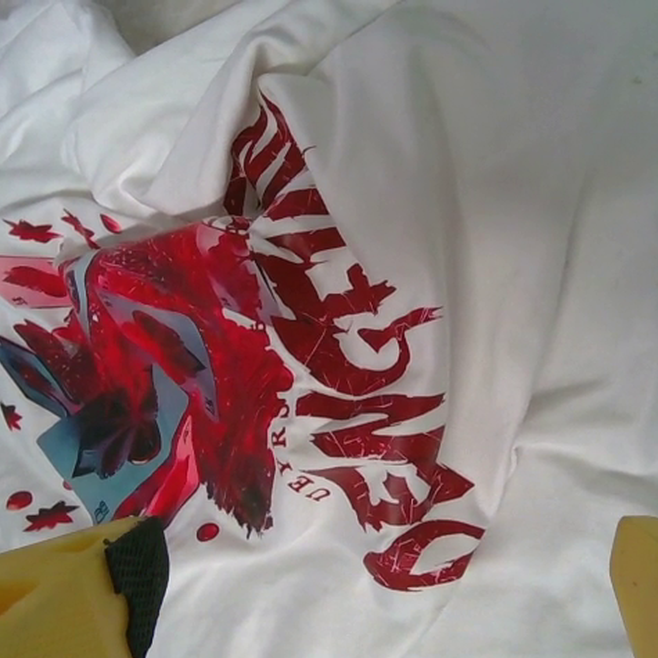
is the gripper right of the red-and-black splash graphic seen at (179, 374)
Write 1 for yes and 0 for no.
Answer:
1
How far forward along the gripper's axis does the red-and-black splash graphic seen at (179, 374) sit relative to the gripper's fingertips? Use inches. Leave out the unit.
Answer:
5.4
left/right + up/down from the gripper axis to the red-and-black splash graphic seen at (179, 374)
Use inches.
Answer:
3.5 left / 1.7 down
